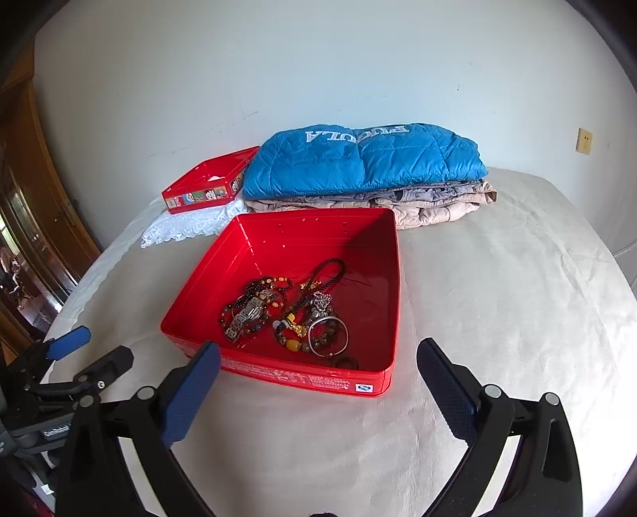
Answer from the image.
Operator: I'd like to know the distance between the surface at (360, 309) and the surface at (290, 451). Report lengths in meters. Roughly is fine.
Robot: 0.18 meters or so.
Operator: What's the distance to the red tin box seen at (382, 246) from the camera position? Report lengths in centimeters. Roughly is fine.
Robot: 35 centimeters from the camera.
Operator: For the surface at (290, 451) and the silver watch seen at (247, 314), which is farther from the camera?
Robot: It's the silver watch seen at (247, 314).
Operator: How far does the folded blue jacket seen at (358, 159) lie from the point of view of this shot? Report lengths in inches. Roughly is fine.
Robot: Roughly 16 inches.
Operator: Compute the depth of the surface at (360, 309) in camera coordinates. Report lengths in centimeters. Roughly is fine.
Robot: The camera is 29 centimeters from the surface at (360, 309).
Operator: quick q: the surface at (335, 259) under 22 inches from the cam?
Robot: yes
